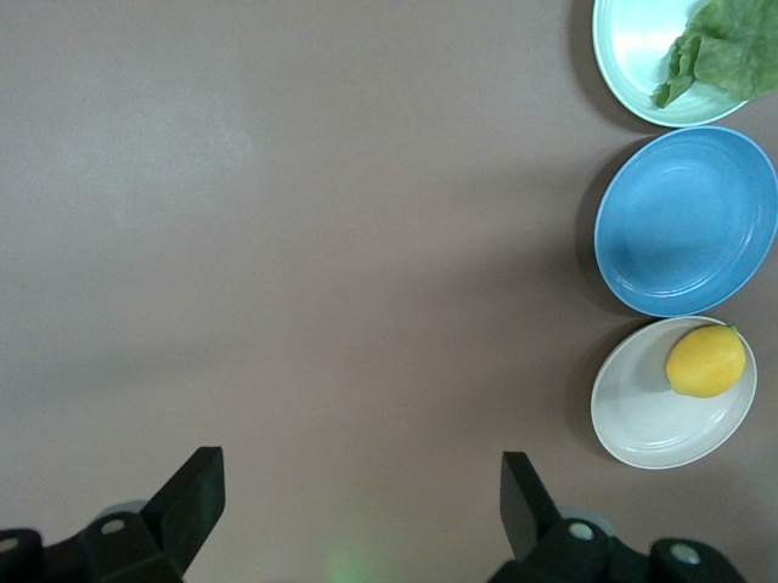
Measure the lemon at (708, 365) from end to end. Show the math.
True size ≈ 7.1 cm
Edges: (691, 331), (722, 393)
Size in the image = √((722 − 691)² + (393 − 331)²) = 69 px
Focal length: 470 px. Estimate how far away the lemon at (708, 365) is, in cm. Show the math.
Distance from the camera = focal length × true size ÷ size in the image = 470 × 7.1 ÷ 69 = 48.4 cm
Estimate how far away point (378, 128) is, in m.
0.457
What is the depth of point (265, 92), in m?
0.441
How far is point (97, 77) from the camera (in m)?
0.427
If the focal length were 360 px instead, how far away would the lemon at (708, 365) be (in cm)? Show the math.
Distance from the camera = focal length × true size ÷ size in the image = 360 × 7.1 ÷ 69 = 37.0 cm
